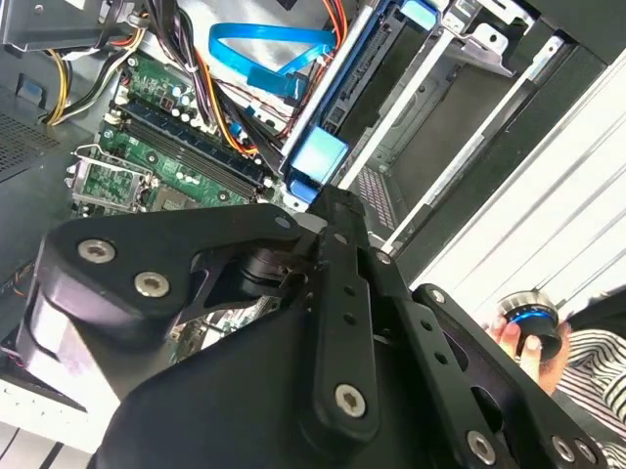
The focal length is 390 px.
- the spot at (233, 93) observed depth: 12 inches
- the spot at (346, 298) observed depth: 3 inches
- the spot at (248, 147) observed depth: 13 inches
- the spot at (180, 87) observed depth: 13 inches
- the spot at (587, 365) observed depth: 28 inches
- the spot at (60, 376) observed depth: 3 inches
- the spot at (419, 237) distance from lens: 9 inches
